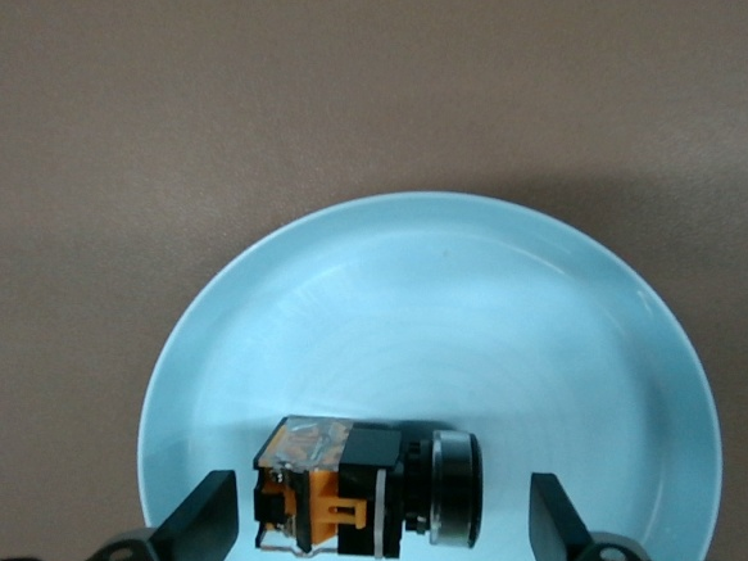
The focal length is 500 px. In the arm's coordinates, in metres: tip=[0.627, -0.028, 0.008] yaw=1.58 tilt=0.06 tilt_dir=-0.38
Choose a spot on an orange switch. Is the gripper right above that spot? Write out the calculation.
Orange switch: at (370, 489)
Where the gripper would land: (383, 500)
Offset right in the image ≈ -0.002 m
Offset up in the image ≈ 0.015 m
Image right, in the arm's axes = (cos(yaw), sin(yaw)) = (cos(1.58), sin(1.58)) = (-0.009, 1.000)
Image up, in the arm's axes = (-sin(yaw), cos(yaw)) = (-1.000, -0.009)
Move = offset right · image right + offset up · image up = -0.002 · (-0.009, 1.000) + 0.015 · (-1.000, -0.009) = (-0.015, -0.002) m
Goal = tip + move = (0.627, -0.028) + (-0.015, -0.002) = (0.612, -0.030) m
Distance to move = √((-0.015)² + (-0.002)²) = 0.015 m
Lined up (within 0.02 m)? 0.015 < 0.02, so yes
